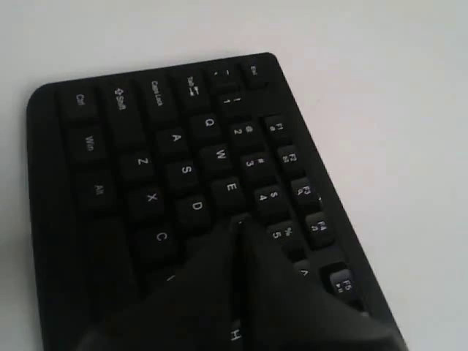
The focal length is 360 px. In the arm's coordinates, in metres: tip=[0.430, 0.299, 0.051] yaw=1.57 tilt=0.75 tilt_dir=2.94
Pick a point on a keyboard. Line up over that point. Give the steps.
Keyboard: pixel (143, 156)
Spot straight below the gripper: (210, 275)
Error right in the image ≈ -0.037 m
Error up in the image ≈ 0.052 m
Image right, in the arm's axes = (cos(yaw), sin(yaw)) = (cos(1.57), sin(1.57)) = (0.001, 1.000)
Image up, in the arm's axes = (-sin(yaw), cos(yaw)) = (-1.000, 0.001)
Move = error right × image right + error up × image up = -0.037 × (0.001, 1.000) + 0.052 × (-1.000, 0.001) = (-0.052, -0.037) m
Goal = tip + move = (0.430, 0.299) + (-0.052, -0.037) = (0.378, 0.262) m
Distance to move = √((-0.052)² + (-0.037)²) = 0.064 m
Lined up before moving (within 0.02 m)? 0.064 ≥ 0.02, so no
